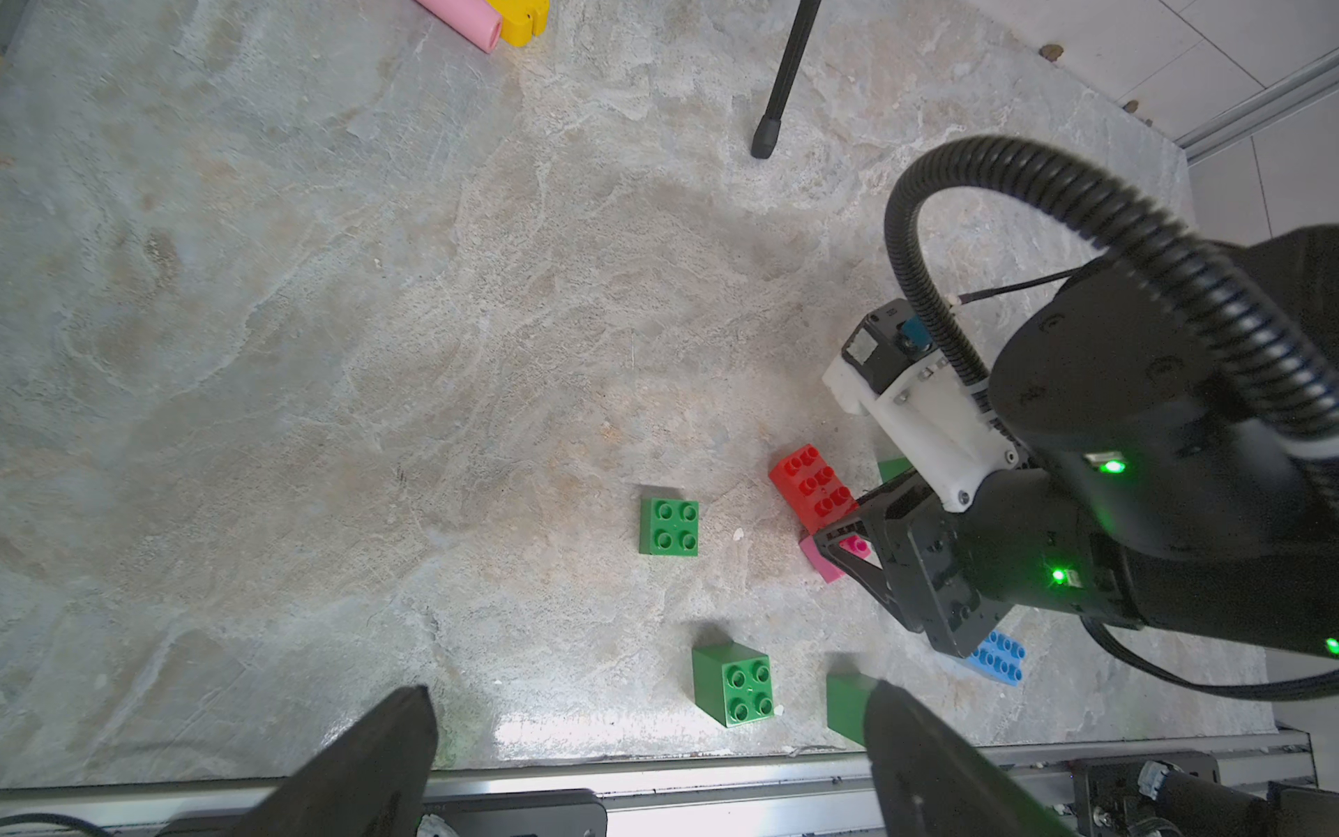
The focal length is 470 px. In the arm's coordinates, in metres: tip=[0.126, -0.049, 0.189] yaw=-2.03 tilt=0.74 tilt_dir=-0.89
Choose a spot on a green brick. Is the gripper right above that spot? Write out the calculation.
Green brick: pixel (732, 672)
Where the gripper would land: (531, 599)
Gap right in the image ≈ 0.110 m
Gap up in the image ≈ -0.039 m
Image right, in the arm's axes = (cos(yaw), sin(yaw)) = (cos(-2.03), sin(-2.03)) = (-0.443, -0.896)
Image up, in the arm's axes = (-sin(yaw), cos(yaw)) = (0.896, -0.443)
Move = gap right × image right + gap up × image up = 0.110 × (-0.443, -0.896) + (-0.039) × (0.896, -0.443) = (-0.084, -0.081) m
Target = tip + move = (0.126, -0.049) + (-0.084, -0.081) = (0.042, -0.130) m
Length of the move = √((-0.084)² + (-0.081)²) = 0.117 m
Lined up (within 0.02 m)? 0.117 ≥ 0.02, so no
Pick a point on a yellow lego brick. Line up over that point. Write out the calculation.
Yellow lego brick: pixel (527, 27)
Where the gripper would land: (531, 599)
Gap right in the image ≈ -0.020 m
Gap up in the image ≈ 0.335 m
Image right, in the arm's axes = (cos(yaw), sin(yaw)) = (cos(-2.03), sin(-2.03)) = (-0.443, -0.896)
Image up, in the arm's axes = (-sin(yaw), cos(yaw)) = (0.896, -0.443)
Move = gap right × image right + gap up × image up = -0.020 × (-0.443, -0.896) + 0.335 × (0.896, -0.443) = (0.309, -0.130) m
Target = tip + move = (0.126, -0.049) + (0.309, -0.130) = (0.435, -0.179) m
Length of the move = √(0.309² + (-0.130)²) = 0.335 m
Already lined up (within 0.02 m)? 0.335 ≥ 0.02, so no
